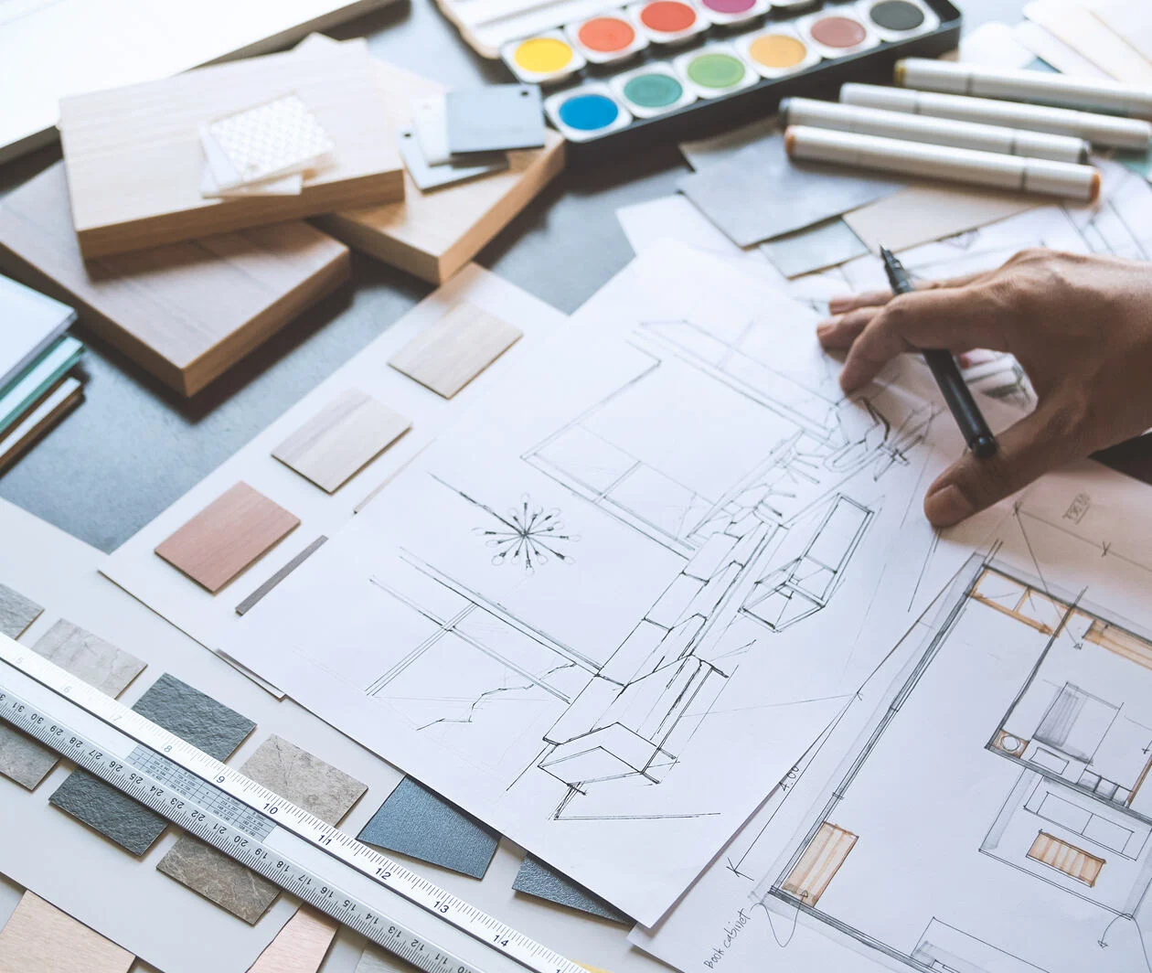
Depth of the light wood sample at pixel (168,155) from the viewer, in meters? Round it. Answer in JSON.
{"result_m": 0.82}
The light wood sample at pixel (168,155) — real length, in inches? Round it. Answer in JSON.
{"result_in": 6}
